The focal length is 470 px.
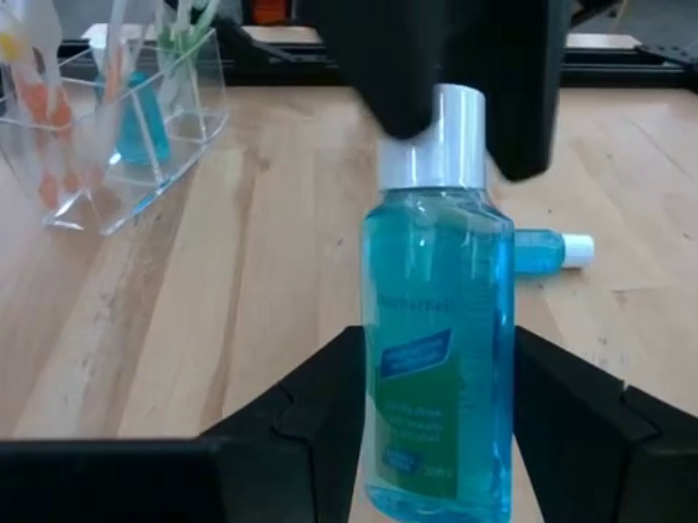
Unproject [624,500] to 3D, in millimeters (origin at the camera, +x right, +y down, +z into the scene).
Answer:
(35, 31, 56)

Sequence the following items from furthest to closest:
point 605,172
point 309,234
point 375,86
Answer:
point 605,172 > point 309,234 > point 375,86

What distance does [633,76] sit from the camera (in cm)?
52.1

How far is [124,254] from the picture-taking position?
0.316 m

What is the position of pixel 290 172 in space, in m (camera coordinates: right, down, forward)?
(-0.047, -0.073, 0.389)

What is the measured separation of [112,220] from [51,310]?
79 millimetres

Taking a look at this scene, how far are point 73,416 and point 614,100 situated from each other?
22.40 inches

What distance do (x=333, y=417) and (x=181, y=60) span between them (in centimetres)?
35.5

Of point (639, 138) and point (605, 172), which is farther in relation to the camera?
point (639, 138)

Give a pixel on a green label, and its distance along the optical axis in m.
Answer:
(415,356), 0.088 m

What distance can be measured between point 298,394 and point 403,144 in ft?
0.165

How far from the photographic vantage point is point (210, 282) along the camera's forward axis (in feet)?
0.981

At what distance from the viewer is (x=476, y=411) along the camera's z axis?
8.7 centimetres

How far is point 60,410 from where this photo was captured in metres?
0.237

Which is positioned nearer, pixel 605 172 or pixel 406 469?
pixel 406 469

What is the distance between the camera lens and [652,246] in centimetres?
32.5

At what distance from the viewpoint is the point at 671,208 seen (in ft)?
1.176

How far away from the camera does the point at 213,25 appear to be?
454 mm
